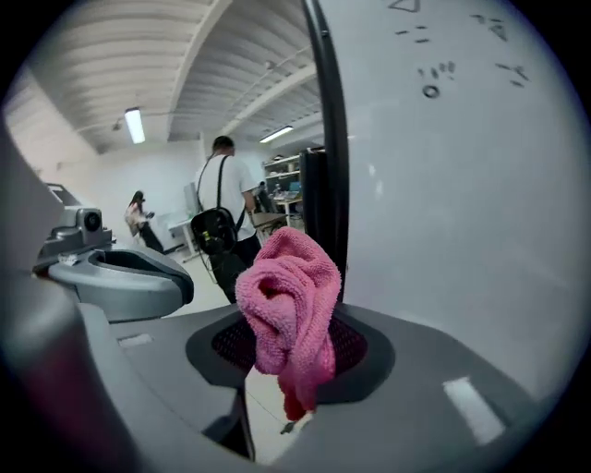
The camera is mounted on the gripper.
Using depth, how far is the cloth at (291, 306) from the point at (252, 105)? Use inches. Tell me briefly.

My estimate is 123.8 inches.

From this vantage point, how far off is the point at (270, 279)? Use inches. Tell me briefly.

Estimated at 3.0 inches.

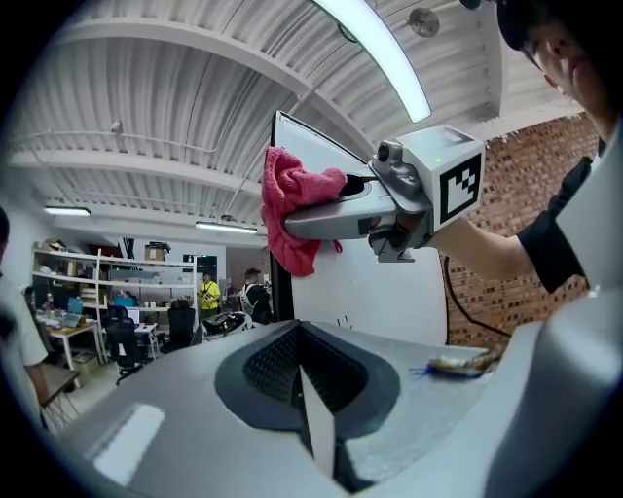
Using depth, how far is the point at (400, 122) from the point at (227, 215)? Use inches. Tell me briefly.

My estimate is 102.1 inches.

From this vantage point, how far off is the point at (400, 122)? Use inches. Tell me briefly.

Estimated at 45.2 inches.

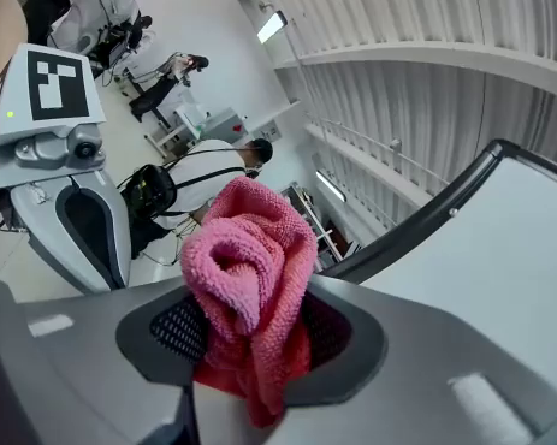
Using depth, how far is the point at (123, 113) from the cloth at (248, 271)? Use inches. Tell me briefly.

My estimate is 131.0 inches.

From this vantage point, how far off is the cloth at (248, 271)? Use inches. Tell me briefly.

Estimated at 3.2 inches.

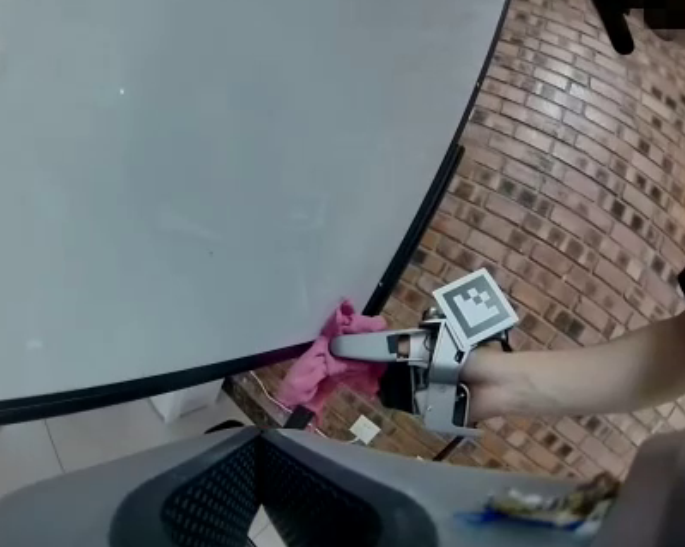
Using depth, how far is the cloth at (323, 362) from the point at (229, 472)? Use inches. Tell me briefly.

My estimate is 9.0 inches.

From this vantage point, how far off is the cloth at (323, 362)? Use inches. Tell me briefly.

Estimated at 11.5 inches.

